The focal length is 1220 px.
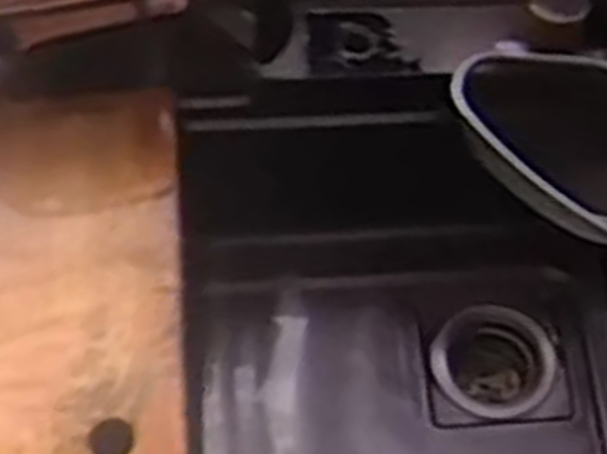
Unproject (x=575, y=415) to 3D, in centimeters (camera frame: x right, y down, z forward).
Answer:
(23.0, 15.9, 101.7)

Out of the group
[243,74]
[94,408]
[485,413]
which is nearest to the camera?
[94,408]

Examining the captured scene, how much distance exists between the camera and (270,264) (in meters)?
1.072

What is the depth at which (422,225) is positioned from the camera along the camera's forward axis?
106.3cm

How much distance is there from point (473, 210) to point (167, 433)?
0.402 meters

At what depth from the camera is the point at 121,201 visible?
34.68 inches

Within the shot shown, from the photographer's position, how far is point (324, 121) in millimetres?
950

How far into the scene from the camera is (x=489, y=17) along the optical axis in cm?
92.7

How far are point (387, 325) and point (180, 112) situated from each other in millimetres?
284

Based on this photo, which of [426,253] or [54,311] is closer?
[54,311]

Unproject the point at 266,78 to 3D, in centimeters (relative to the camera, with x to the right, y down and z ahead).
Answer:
(-2.7, -10.9, 90.3)

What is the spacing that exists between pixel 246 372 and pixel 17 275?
1.869ft

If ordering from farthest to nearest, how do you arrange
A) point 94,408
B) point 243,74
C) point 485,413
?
point 485,413 > point 243,74 > point 94,408

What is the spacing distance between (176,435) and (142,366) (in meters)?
0.052

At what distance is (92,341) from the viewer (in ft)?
2.612

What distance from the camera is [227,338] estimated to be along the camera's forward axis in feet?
4.424

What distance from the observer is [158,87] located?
90.1 centimetres

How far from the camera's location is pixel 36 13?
0.774 m

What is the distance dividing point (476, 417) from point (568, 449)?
8.0cm

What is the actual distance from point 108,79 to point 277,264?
254 millimetres

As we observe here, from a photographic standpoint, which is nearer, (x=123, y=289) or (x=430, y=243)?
(x=123, y=289)

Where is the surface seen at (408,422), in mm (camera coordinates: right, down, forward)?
(87, 163, 1004)
